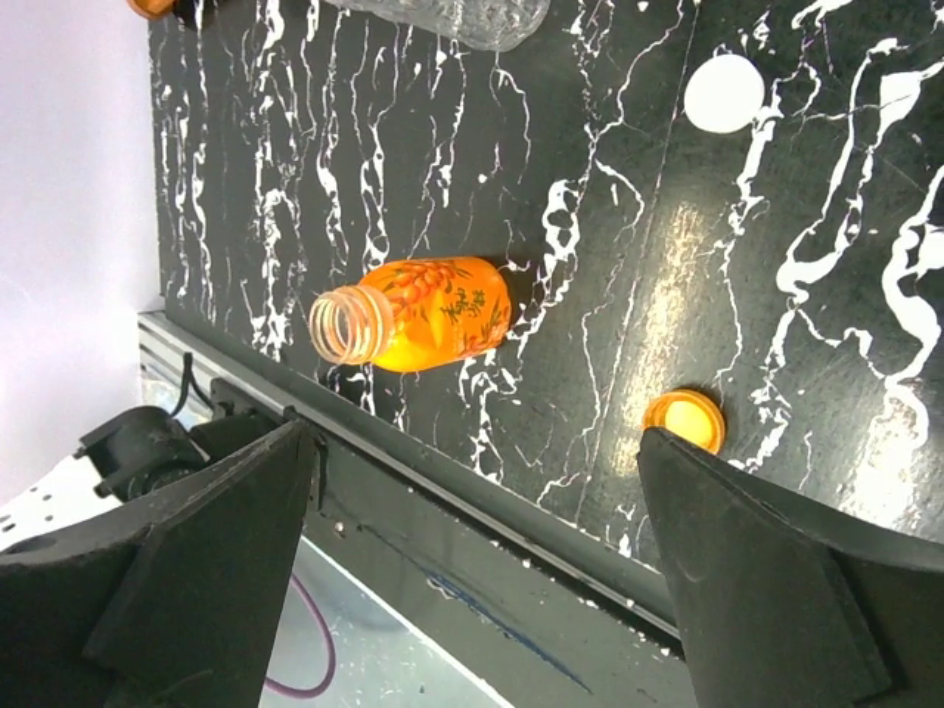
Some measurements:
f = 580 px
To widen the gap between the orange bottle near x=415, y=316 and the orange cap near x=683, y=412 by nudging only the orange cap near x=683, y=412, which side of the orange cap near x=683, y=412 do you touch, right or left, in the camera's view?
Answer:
left
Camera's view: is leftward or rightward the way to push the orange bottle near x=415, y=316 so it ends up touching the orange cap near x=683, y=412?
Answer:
rightward
